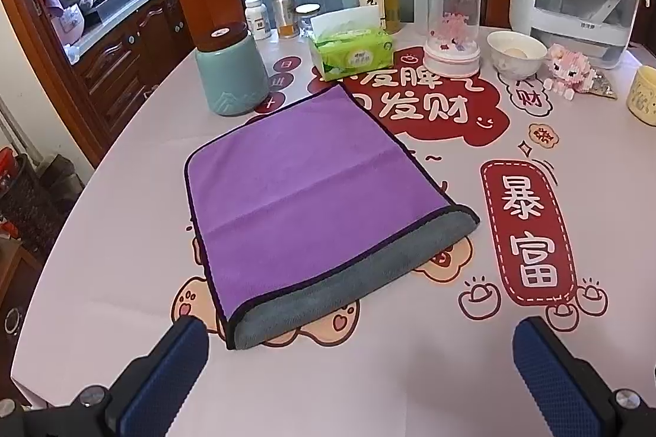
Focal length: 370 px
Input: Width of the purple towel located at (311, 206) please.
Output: roughly 289 millimeters
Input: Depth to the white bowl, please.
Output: roughly 558 millimeters
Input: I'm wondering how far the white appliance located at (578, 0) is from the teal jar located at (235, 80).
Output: roughly 656 millimeters
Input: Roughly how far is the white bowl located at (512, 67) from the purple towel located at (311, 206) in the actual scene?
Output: roughly 427 millimeters
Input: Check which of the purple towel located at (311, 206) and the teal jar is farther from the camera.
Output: the teal jar
